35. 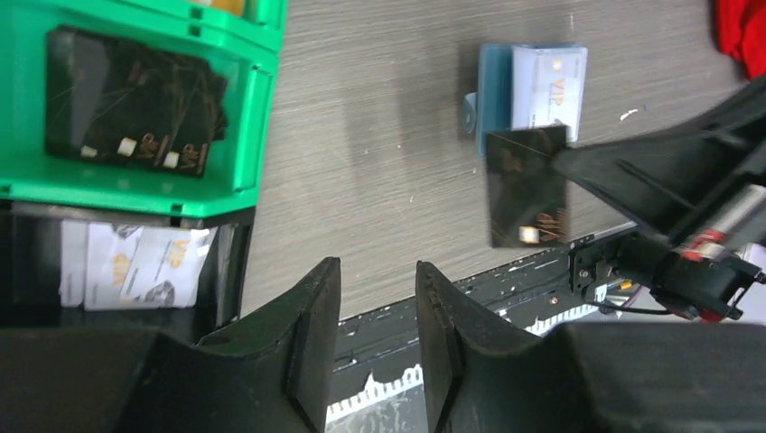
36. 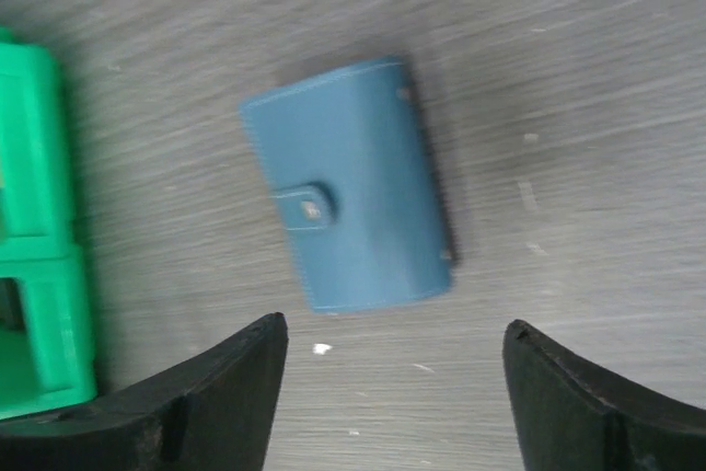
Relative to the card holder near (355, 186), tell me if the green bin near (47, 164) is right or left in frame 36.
left
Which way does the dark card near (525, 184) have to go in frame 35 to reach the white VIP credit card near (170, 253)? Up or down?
down
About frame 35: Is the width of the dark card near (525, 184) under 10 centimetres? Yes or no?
yes
